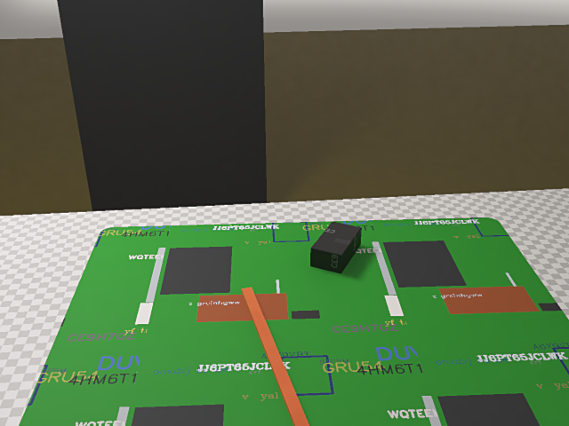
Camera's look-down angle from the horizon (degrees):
28 deg
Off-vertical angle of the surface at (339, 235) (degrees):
90 deg
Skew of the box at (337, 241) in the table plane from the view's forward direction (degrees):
25 deg
